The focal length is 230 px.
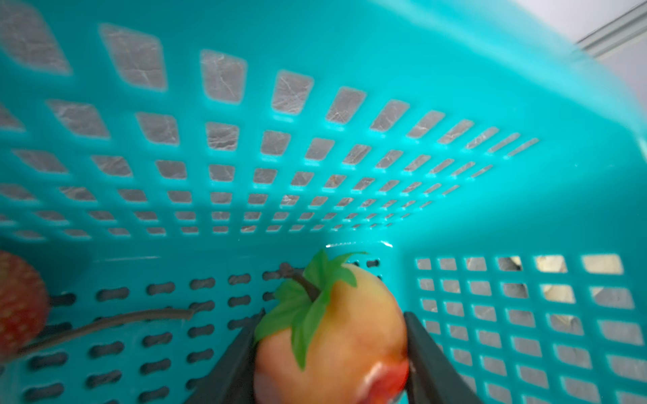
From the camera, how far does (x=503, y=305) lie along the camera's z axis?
0.333 feet

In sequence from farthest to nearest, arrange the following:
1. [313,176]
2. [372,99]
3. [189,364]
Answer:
[189,364], [313,176], [372,99]

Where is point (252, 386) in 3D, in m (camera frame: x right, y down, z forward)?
(-0.023, 0.054, 0.070)

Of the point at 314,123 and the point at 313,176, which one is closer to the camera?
the point at 314,123

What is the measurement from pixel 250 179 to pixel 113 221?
5.4cm

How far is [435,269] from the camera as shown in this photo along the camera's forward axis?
128 millimetres

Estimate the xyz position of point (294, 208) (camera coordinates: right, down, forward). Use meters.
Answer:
(-0.014, 0.004, 0.093)

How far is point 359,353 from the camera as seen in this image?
0.068m

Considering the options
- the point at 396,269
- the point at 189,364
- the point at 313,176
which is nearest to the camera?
the point at 313,176

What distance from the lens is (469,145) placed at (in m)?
0.077

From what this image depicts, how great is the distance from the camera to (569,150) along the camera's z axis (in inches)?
3.02

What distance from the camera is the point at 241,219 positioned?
0.094 m

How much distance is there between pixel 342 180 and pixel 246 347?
60mm

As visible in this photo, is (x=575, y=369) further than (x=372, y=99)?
Yes

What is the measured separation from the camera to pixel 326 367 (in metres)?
0.067

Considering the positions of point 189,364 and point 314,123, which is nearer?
point 314,123

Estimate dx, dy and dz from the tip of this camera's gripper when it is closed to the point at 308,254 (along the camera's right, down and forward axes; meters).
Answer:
(-0.010, -0.022, 0.033)

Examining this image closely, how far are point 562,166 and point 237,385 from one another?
0.125 metres

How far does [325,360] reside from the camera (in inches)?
2.65

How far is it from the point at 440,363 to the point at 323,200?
62 mm

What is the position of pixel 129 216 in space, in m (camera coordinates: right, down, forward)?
(-0.068, 0.006, 0.078)

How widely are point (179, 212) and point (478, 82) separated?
95 mm

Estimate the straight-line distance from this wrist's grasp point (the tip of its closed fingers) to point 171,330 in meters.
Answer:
0.066

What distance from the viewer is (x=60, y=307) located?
0.084 metres

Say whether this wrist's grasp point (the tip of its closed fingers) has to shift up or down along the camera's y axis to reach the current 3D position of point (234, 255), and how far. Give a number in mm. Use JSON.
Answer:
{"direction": "up", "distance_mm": 24}

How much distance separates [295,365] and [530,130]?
95 millimetres

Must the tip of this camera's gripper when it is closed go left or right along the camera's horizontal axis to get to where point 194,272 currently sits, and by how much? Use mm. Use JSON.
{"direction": "left", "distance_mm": 60}
